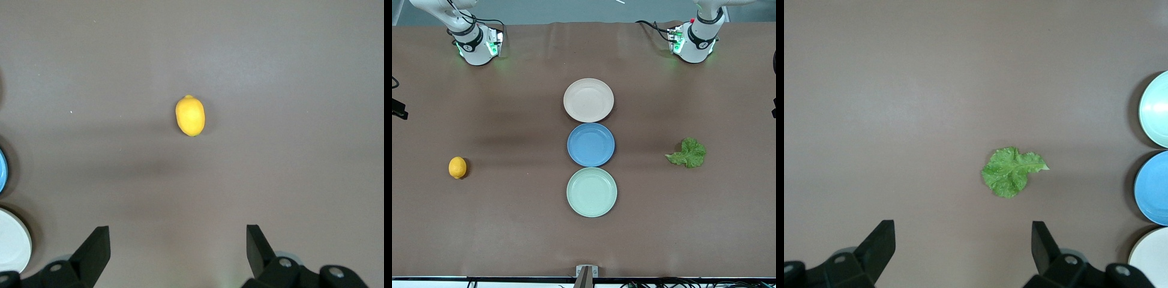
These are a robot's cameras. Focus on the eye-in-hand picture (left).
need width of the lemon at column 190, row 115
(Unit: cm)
The lemon at column 190, row 115: about 6.4 cm.
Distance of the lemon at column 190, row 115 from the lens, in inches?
The depth is 19.4 in.
